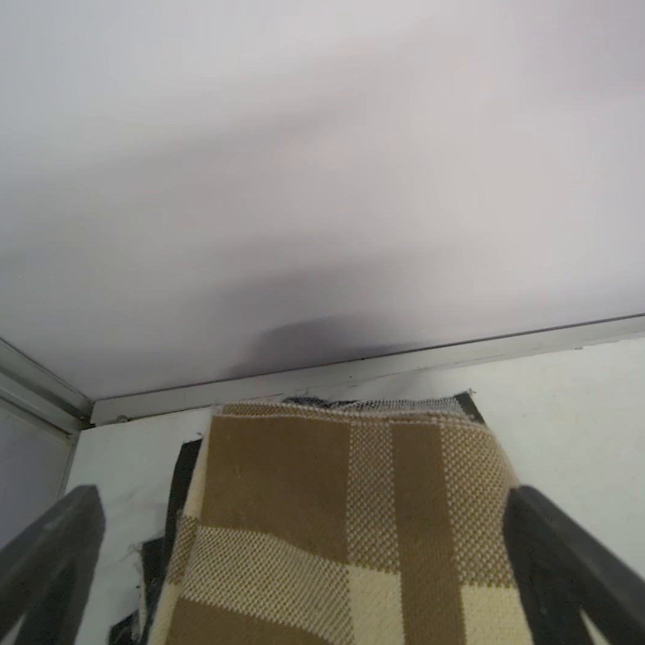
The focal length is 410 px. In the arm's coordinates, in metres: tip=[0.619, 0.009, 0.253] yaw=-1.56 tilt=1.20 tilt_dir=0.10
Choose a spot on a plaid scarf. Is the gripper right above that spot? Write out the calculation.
Plaid scarf: at (334, 518)
Spot straight below the gripper: (369, 579)
Error right in the image ≈ -0.015 m
Error up in the image ≈ 0.024 m
Image right, in the arm's axes = (cos(yaw), sin(yaw)) = (cos(-1.56), sin(-1.56)) = (0.011, -1.000)
Image up, in the arm's axes = (-sin(yaw), cos(yaw)) = (1.000, 0.011)
Move = error right × image right + error up × image up = -0.015 × (0.011, -1.000) + 0.024 × (1.000, 0.011) = (0.024, 0.015) m
New position = tip + move = (0.619, 0.009) + (0.024, 0.015) = (0.643, 0.024) m
Distance to move = √(0.024² + 0.015²) = 0.028 m
Lined up (within 0.02 m)? 0.028 ≥ 0.02, so no
